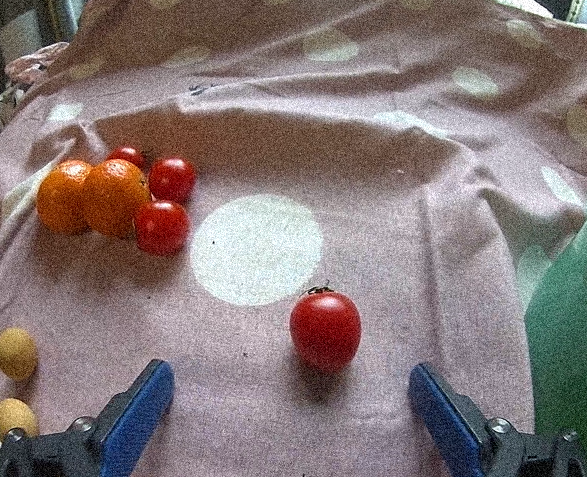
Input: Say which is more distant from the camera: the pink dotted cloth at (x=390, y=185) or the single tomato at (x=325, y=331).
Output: the pink dotted cloth
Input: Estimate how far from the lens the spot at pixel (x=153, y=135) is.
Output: ~176 millimetres
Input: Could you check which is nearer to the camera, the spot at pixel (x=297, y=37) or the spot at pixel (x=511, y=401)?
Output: the spot at pixel (x=511, y=401)
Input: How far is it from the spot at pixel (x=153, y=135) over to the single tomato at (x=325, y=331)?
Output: ~170 millimetres
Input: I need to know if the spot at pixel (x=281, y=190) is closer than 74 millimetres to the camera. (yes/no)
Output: no
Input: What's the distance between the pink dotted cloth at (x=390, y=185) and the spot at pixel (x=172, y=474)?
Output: ~182 millimetres
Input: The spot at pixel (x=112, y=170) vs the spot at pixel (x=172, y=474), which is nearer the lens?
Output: the spot at pixel (x=172, y=474)
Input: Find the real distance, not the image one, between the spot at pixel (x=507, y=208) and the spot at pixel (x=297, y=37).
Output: ~306 millimetres
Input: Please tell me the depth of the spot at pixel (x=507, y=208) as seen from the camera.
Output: ~136 millimetres
